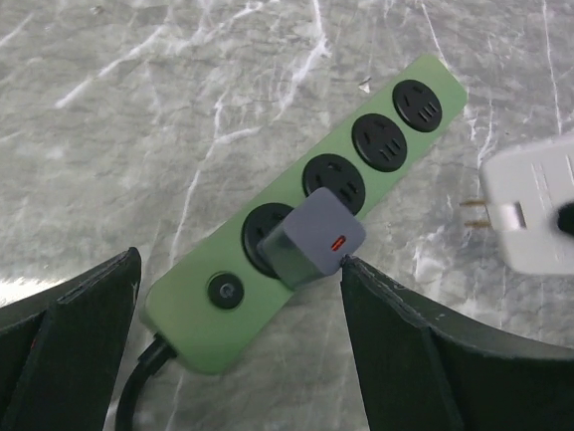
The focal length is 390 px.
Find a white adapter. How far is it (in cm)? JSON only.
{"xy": [527, 181], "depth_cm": 18.1}
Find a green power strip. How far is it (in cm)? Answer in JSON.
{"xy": [209, 335], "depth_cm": 16.0}
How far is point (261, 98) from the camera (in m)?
0.241
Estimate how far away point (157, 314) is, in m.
0.156
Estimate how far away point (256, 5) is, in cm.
26.3
